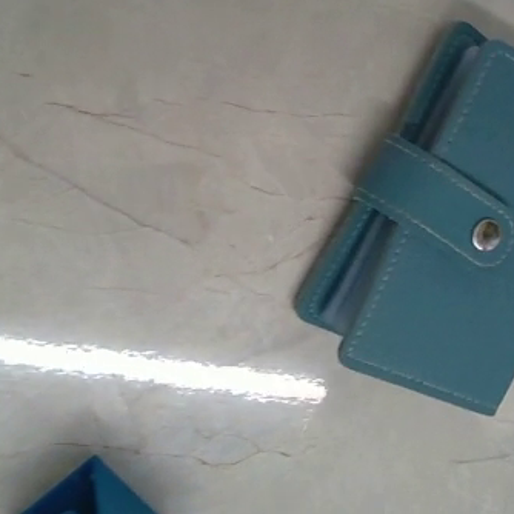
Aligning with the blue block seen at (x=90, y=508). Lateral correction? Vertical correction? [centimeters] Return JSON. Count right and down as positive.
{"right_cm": -4.3, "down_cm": 8.5}
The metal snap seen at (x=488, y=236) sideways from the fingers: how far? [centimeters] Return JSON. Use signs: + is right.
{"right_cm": 7.2}
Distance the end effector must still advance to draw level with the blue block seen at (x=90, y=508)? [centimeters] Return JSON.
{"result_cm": 4.0}
